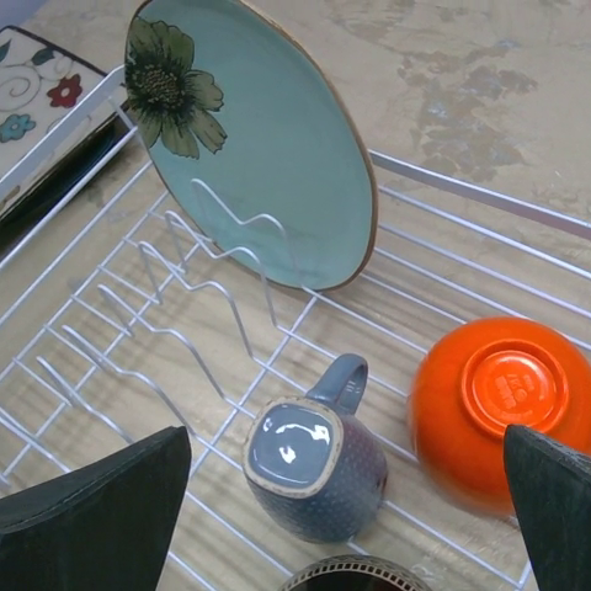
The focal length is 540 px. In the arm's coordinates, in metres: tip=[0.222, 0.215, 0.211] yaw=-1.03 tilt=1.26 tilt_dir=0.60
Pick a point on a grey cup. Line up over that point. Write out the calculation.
Grey cup: pixel (314, 458)
Where the gripper would land: (404, 527)
Offset right in the picture ≈ -0.029 m
Offset up in the picture ≈ 0.014 m
Picture right, in the arm's axes = (cos(yaw), sin(yaw)) = (cos(-1.03), sin(-1.03)) = (0.515, -0.857)
Picture up, in the arm's axes = (-sin(yaw), cos(yaw)) = (0.857, 0.515)
Move = offset right · picture right + offset up · picture up = -0.029 · (0.515, -0.857) + 0.014 · (0.857, 0.515) = (-0.003, 0.032) m
Target = tip + move = (0.222, 0.215) + (-0.003, 0.032) = (0.219, 0.247) m
Distance to move = √((-0.003)² + 0.032²) = 0.032 m
Already lined up (within 0.02 m)? 0.032 ≥ 0.02, so no
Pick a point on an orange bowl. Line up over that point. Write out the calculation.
Orange bowl: pixel (504, 376)
Where the gripper would land: (404, 527)
Offset right in the picture ≈ 0.059 m
Offset up in the picture ≈ 0.058 m
Picture right, in the arm's axes = (cos(yaw), sin(yaw)) = (cos(-1.03), sin(-1.03)) = (0.515, -0.857)
Picture up, in the arm's axes = (-sin(yaw), cos(yaw)) = (0.857, 0.515)
Move = offset right · picture right + offset up · picture up = 0.059 · (0.515, -0.857) + 0.058 · (0.857, 0.515) = (0.080, -0.021) m
Target = tip + move = (0.222, 0.215) + (0.080, -0.021) = (0.302, 0.194) m
Distance to move = √(0.080² + (-0.021)²) = 0.083 m
Already lined up (within 0.02 m)? 0.083 ≥ 0.02, so no
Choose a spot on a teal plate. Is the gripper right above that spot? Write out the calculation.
Teal plate: pixel (239, 113)
Where the gripper would land: (404, 527)
Offset right in the picture ≈ -0.076 m
Offset up in the picture ≈ 0.216 m
Picture right, in the arm's axes = (cos(yaw), sin(yaw)) = (cos(-1.03), sin(-1.03)) = (0.515, -0.857)
Picture up, in the arm's axes = (-sin(yaw), cos(yaw)) = (0.857, 0.515)
Move = offset right · picture right + offset up · picture up = -0.076 · (0.515, -0.857) + 0.216 · (0.857, 0.515) = (0.146, 0.176) m
Target = tip + move = (0.222, 0.215) + (0.146, 0.176) = (0.368, 0.391) m
Distance to move = √(0.146² + 0.176²) = 0.229 m
Lined up (within 0.02 m)? 0.229 ≥ 0.02, so no
